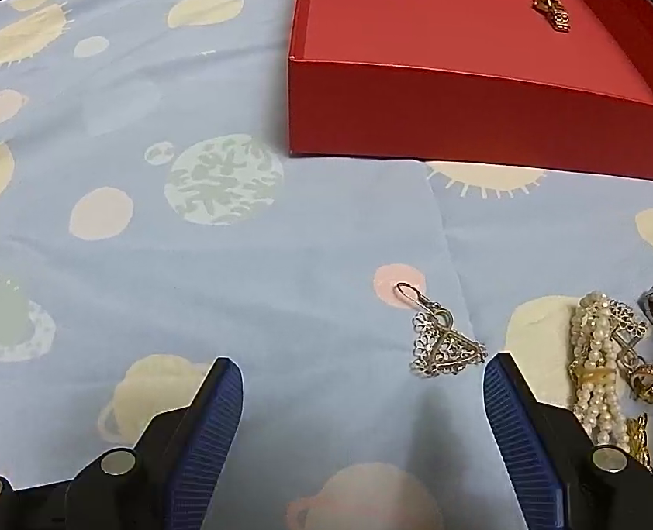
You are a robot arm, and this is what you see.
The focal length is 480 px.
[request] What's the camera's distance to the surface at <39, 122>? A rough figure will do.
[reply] Close to 22 centimeters.
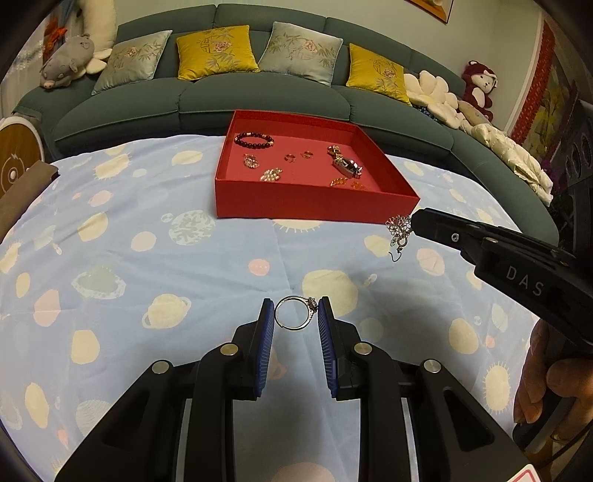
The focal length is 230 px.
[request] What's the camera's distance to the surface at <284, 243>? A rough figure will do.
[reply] Close to 23 centimeters.
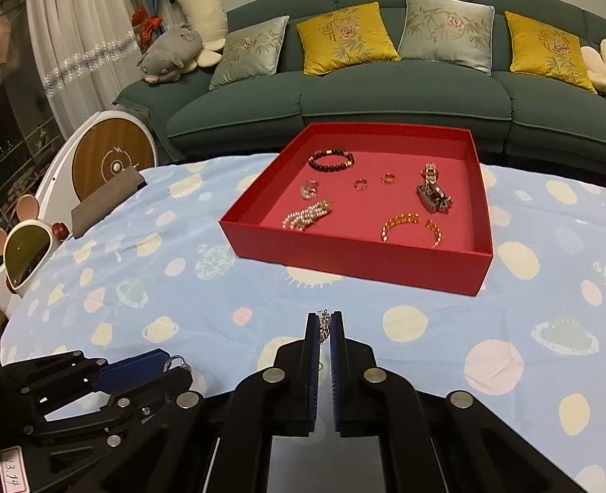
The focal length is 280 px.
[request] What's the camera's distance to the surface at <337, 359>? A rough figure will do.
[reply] Close to 9 centimeters.
